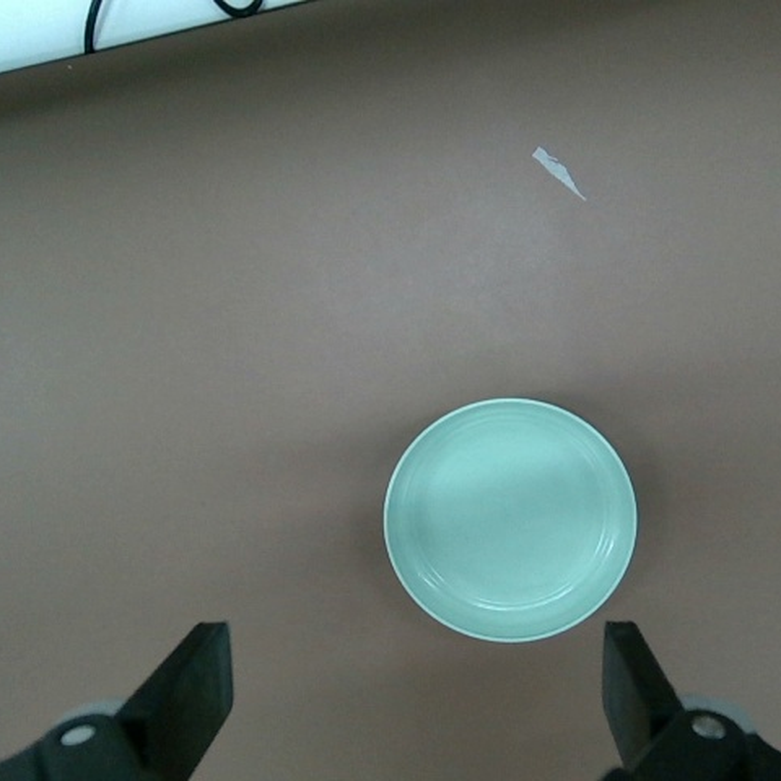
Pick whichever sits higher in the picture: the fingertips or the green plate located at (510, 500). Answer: In the picture, the green plate located at (510, 500) appears higher than the fingertips.
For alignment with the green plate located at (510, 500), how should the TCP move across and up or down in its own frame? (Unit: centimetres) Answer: Aligning the claw with the green plate located at (510, 500) in gripper coordinates takes 5.1 centimetres to the right and 5.2 centimetres down.
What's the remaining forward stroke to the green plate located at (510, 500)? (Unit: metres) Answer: Around 0.347 metres forward.
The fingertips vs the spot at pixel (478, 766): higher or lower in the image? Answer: In the image, the fingertips appear higher than the spot at pixel (478, 766).
